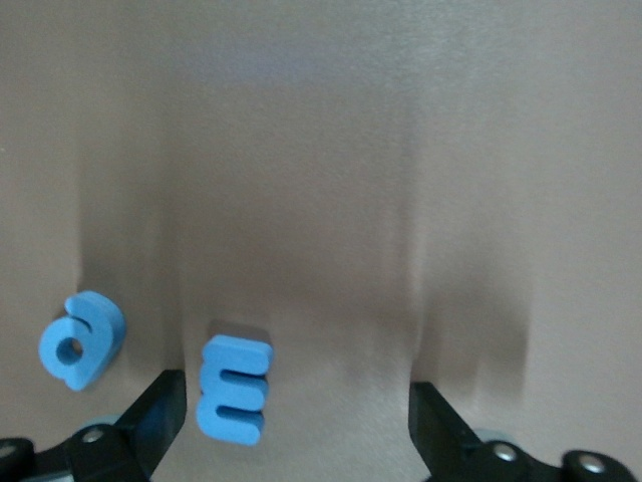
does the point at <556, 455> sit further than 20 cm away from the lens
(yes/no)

No

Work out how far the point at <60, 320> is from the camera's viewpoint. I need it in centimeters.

14.0 cm

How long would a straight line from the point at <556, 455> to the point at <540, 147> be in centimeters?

9.0 cm

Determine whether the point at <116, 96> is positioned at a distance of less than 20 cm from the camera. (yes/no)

Yes

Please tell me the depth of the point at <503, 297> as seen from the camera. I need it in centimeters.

13.2 cm

